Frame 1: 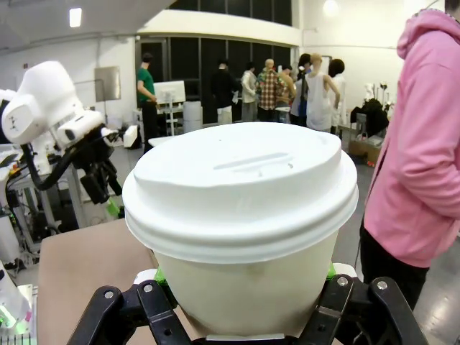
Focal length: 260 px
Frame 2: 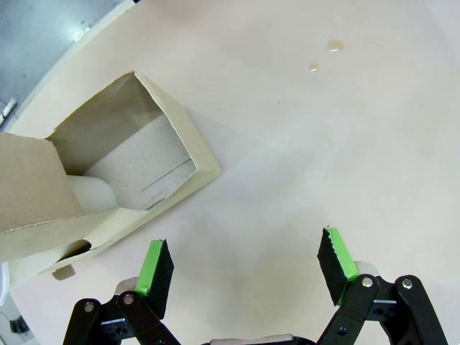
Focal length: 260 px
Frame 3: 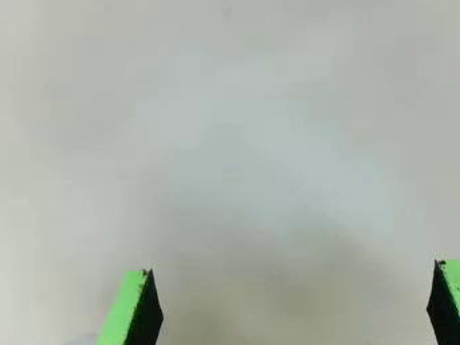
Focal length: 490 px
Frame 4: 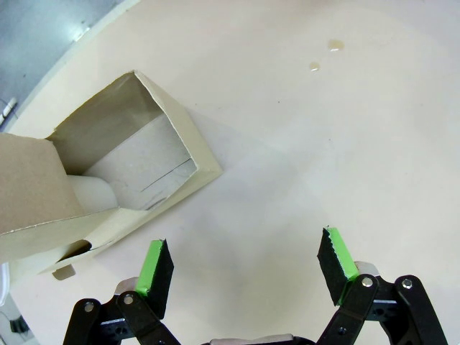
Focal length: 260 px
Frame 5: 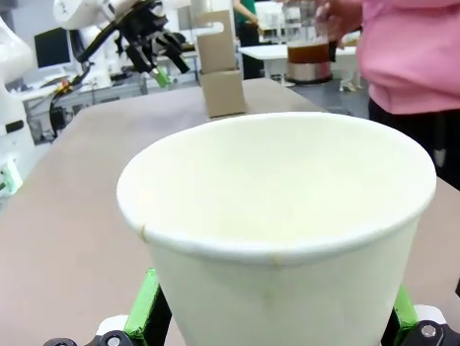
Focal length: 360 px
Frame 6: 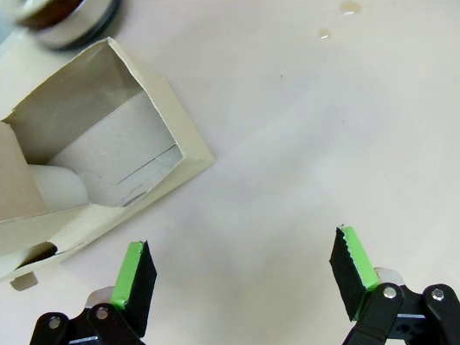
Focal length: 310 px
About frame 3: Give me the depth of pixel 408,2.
The depth is 0.26m.
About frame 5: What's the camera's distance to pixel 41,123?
2.36m or so.
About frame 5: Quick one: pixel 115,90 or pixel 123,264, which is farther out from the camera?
My answer is pixel 115,90.
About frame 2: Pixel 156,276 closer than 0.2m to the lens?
yes
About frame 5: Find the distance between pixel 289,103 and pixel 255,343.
Around 0.77m.
